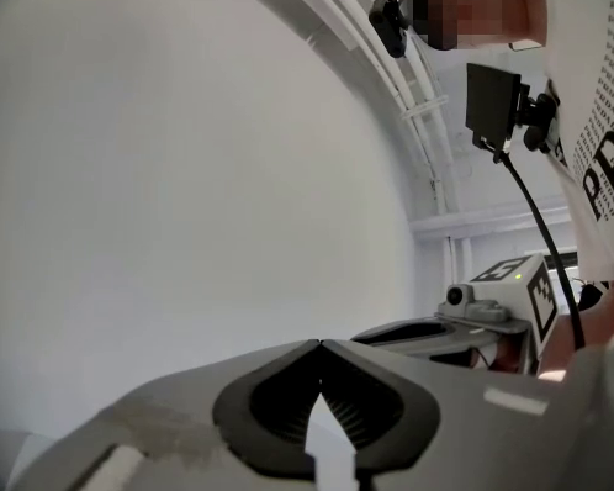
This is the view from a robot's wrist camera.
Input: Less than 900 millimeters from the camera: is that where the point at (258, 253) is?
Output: yes
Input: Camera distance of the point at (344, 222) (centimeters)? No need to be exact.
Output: approx. 82 centimeters
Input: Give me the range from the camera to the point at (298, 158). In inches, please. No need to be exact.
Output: approx. 26 inches
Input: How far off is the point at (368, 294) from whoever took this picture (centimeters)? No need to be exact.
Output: approx. 91 centimeters
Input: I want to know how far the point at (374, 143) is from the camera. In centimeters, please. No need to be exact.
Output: approx. 123 centimeters
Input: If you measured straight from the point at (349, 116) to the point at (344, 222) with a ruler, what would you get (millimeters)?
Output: approx. 744 millimeters
